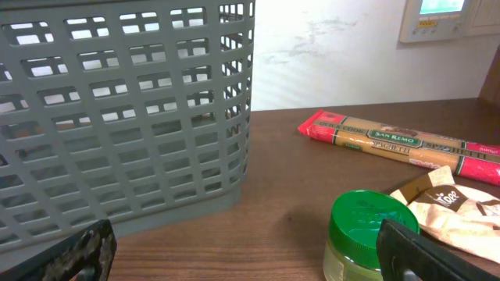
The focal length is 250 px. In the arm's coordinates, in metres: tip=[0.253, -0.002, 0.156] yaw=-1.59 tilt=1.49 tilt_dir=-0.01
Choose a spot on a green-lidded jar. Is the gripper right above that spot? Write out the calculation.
Green-lidded jar: at (362, 207)
Where the gripper would land: below the image
Error right in the image ≈ 0.092 m
Error up in the image ≈ 0.096 m
Image right, in the arm's axes = (cos(yaw), sin(yaw)) = (cos(-1.59), sin(-1.59)) = (-0.019, -1.000)
Image up, in the arm's axes = (-sin(yaw), cos(yaw)) = (1.000, -0.019)
Move = error right * image right + error up * image up = 0.092 * (-0.019, -1.000) + 0.096 * (1.000, -0.019) = (0.094, -0.094) m
Target = tip + move = (0.253, -0.002) + (0.094, -0.094) = (0.347, -0.096) m
Distance to move = sqrt(0.094^2 + (-0.094)^2) = 0.133 m
Lined up (within 0.02 m)? 0.133 >= 0.02, so no
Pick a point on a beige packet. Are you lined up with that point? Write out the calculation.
Beige packet: at (455, 210)
Where the gripper would land: below the image
Error right in the image ≈ 0.224 m
Error up in the image ≈ 0.143 m
Image right, in the arm's axes = (cos(yaw), sin(yaw)) = (cos(-1.59), sin(-1.59)) = (-0.019, -1.000)
Image up, in the arm's axes = (-sin(yaw), cos(yaw)) = (1.000, -0.019)
Move = error right * image right + error up * image up = 0.224 * (-0.019, -1.000) + 0.143 * (1.000, -0.019) = (0.139, -0.227) m
Target = tip + move = (0.253, -0.002) + (0.139, -0.227) = (0.392, -0.229) m
Distance to move = sqrt(0.139^2 + (-0.227)^2) = 0.266 m
Lined up (within 0.02 m)? 0.266 >= 0.02, so no
